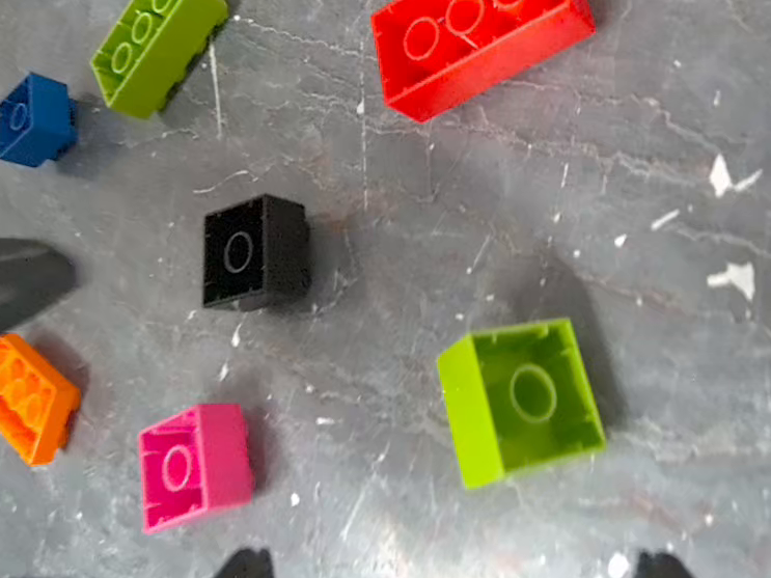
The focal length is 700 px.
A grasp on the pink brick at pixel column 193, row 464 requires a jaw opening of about 1.5 inches.
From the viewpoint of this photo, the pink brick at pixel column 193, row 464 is 9.1 inches away.
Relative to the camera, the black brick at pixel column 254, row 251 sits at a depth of 9.2 inches.
